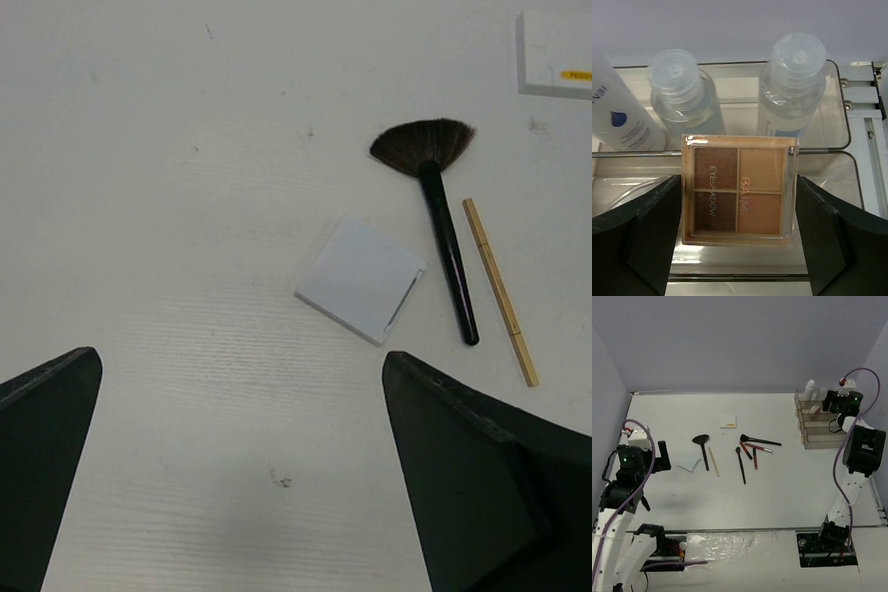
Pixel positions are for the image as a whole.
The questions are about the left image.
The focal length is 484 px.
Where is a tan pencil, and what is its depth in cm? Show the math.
Location: (501, 289)
Endpoints: (466, 198), (534, 385)
Size in pixels = sqrt((534 - 466)**2 + (385 - 198)**2) = 199 px
Real size ~ 15.1 cm
Distance = focal length * real size / size in pixels = 484 * 15.1 / 199 = 36.7 cm
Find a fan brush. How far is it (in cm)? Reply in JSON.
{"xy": [443, 234], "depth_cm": 36.9}
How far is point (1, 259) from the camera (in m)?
0.371
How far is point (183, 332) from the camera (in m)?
0.360
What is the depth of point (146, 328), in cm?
36.0
